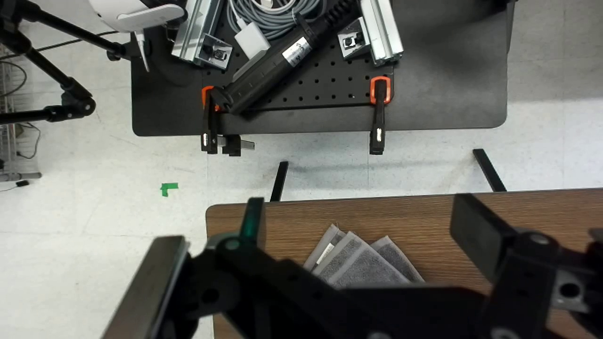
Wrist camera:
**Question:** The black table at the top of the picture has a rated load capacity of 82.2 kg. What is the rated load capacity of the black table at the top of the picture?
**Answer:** The rated load capacity of the black table is 82.2 kg.

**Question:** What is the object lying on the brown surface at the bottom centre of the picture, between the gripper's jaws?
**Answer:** It is a small group of flat, grey pieces that resemble folded cloth or packets.

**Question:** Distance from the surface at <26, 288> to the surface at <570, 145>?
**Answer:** About 226.0cm.

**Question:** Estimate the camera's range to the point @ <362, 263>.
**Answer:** About 51.0cm.

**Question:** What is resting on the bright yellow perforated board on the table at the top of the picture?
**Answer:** The perforated board is black rather than bright yellow, and items including a coiled grey cable and metal brackets are resting on or over it.

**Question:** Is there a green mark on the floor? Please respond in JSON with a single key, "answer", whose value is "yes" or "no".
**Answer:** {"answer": "yes"}

